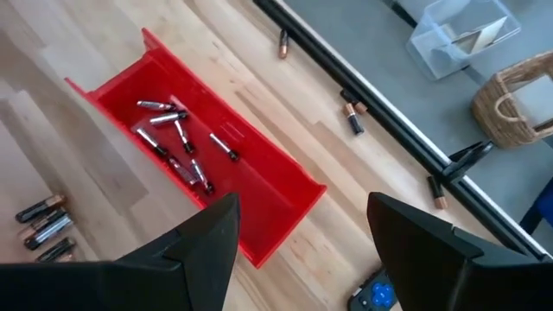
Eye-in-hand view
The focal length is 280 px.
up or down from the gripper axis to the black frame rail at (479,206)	down
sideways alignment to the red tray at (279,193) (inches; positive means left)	+0.6
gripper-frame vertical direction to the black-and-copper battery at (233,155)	down
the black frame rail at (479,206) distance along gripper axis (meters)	0.251
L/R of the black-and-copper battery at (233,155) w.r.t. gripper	left
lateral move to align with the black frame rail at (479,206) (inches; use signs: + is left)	-10.6
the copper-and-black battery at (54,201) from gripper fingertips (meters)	0.362
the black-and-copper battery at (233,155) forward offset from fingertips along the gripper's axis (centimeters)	25.6
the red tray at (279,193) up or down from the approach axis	down
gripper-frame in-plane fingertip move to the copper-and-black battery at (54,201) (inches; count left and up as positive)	+11.1, -4.4
